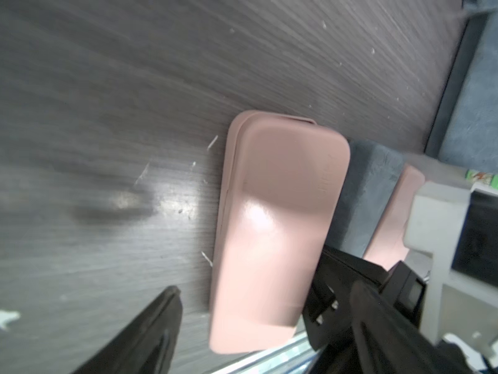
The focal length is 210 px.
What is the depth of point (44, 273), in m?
0.10
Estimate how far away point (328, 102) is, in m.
0.17
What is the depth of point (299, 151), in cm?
10.4
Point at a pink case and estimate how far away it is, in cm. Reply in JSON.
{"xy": [286, 156], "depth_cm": 10.3}
